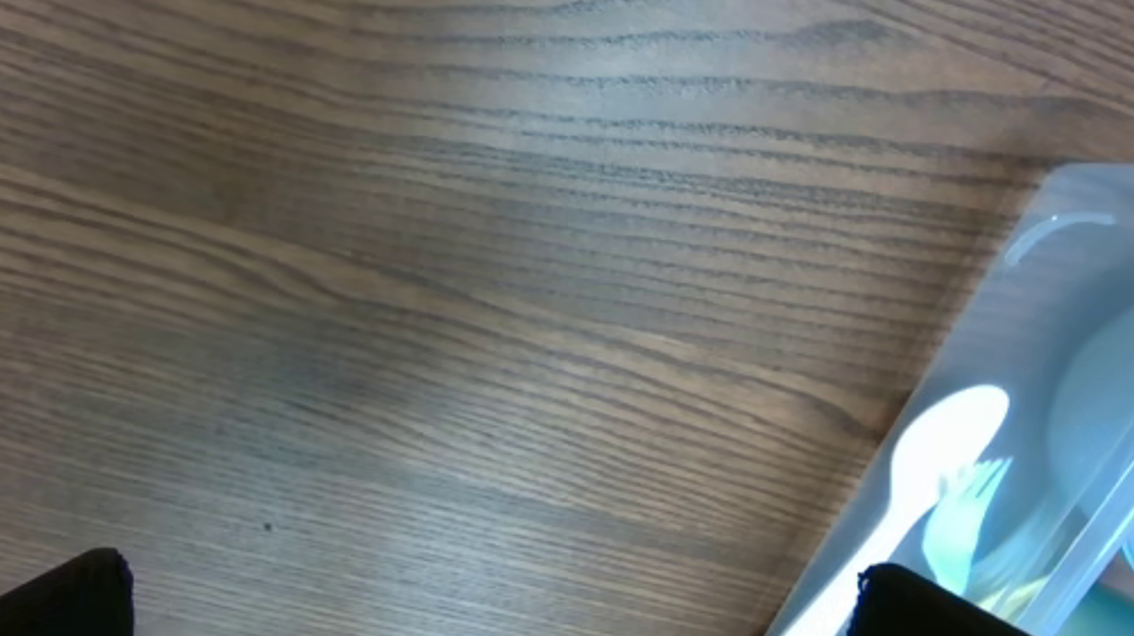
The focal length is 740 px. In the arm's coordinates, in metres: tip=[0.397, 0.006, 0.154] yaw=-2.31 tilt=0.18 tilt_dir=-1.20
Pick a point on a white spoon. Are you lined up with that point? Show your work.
White spoon: at (945, 437)
Where the gripper would land: (456, 291)
Offset right in the picture ≈ 0.179 m
Offset up in the picture ≈ -0.055 m
Picture right, in the arm's axes = (cos(yaw), sin(yaw)) = (cos(-2.31), sin(-2.31)) = (-0.674, -0.739)
Picture up, in the arm's axes = (-sin(yaw), cos(yaw)) = (0.739, -0.674)
Move = offset right · picture right + offset up · picture up = 0.179 · (-0.674, -0.739) + (-0.055) · (0.739, -0.674) = (-0.161, -0.095) m
Target = tip + move = (0.397, 0.006) + (-0.161, -0.095) = (0.236, -0.089) m
Length of the move = √((-0.161)² + (-0.095)²) = 0.187 m
Lined up (within 0.02 m)? 0.187 ≥ 0.02, so no
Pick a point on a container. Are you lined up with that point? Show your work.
Container: at (1087, 329)
Where the gripper would land: (456, 291)
Offset right in the picture ≈ 0.232 m
Offset up in the picture ≈ -0.016 m
Picture right, in the arm's axes = (cos(yaw), sin(yaw)) = (cos(-2.31), sin(-2.31)) = (-0.674, -0.739)
Picture up, in the arm's axes = (-sin(yaw), cos(yaw)) = (0.739, -0.674)
Move = offset right · picture right + offset up · picture up = 0.232 · (-0.674, -0.739) + (-0.016) · (0.739, -0.674) = (-0.168, -0.161) m
Target = tip + move = (0.397, 0.006) + (-0.168, -0.161) = (0.229, -0.155) m
Length of the move = √((-0.168)² + (-0.161)²) = 0.233 m
Lined up (within 0.02 m)? 0.233 ≥ 0.02, so no
